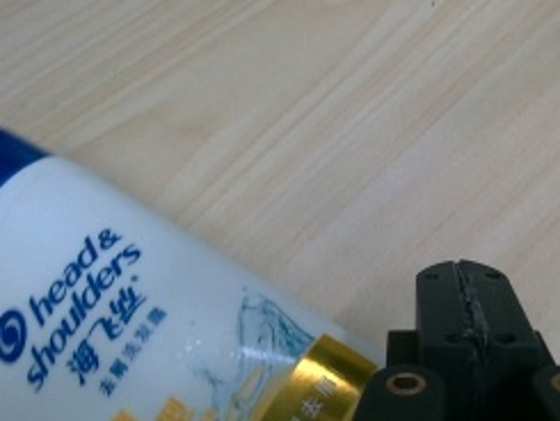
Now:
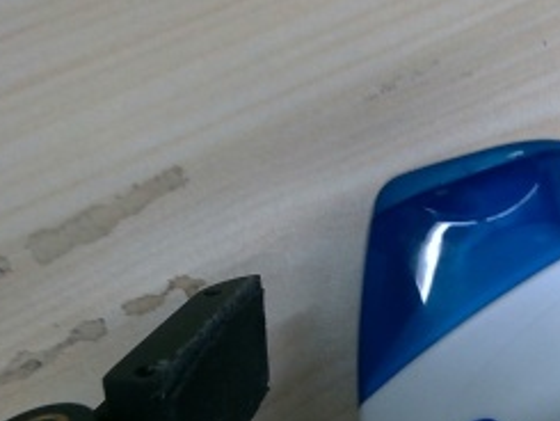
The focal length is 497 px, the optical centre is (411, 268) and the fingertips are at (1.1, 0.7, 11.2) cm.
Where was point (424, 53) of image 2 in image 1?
[13, 101]
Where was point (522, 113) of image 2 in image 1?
[103, 124]
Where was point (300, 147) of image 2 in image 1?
out of view
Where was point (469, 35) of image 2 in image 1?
[51, 79]
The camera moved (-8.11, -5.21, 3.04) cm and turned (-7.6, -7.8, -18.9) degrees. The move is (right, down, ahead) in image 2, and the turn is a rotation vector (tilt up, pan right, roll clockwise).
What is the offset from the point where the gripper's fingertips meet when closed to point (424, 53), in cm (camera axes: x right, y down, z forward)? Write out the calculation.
Same point in image 1: (13, 101)
Lens distortion: small
With the camera's turn undone = (13, 101) rotated by (7.6, 7.8, 18.9) degrees = (172, -67)
Shift in x = 172 − 424 = -252 px
Pixels from centre = 172 − 411 = -239 px
Depth = (focal length × move right − pixels from centre × move ahead) / shift = (497 × (-8.11) − (-239) × 3.04) / (-252) = (-4030.67 − (-726.56)) / (-252) = -3304.11 / (-252) = 13.1 cm
Right of the camera = (x − centre x) × depth / focal length = (424 − 411) × 13.1 / 497 = 0.3 cm
Down from the camera = (y − centre y) × depth / focal length = (53 − 268) × 13.1 / 497 = -5.7 cm
Offset = (right, down, depth) − fingertips = (0.3, -5.7, 13.1) − (1.1, 0.7, 11.2) = (-0.8, -6.4, 1.9) cm
Is that point where the fingertips would close? no
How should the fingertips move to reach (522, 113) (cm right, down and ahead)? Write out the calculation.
Same point in image 1: (103, 124)
Lens distortion: small
With the camera's turn undone = (103, 124) rotated by (7.6, 7.8, 18.9) degrees = (245, -20)
Shift in x = 245 − 522 = -277 px
Pixels from centre = 245 − 411 = -166 px
Depth = (focal length × move right − pixels from centre × move ahead) / shift = (497 × (-8.11) − (-166) × 3.04) / (-277) = (-4030.67 − (-504.64)) / (-277) = -3526.03 / (-277) = 12.7 cm
Right of the camera = (x − centre x) × depth / focal length = (522 − 411) × 12.7 / 497 = 2.8 cm
Down from the camera = (y − centre y) × depth / focal length = (113 − 268) × 12.7 / 497 = -4.0 cm
Offset = (right, down, depth) − fingertips = (2.8, -4.0, 12.7) − (1.1, 0.7, 11.2) = (1.7, -4.7, 1.5) cm
Is that point where the fingertips would close? no
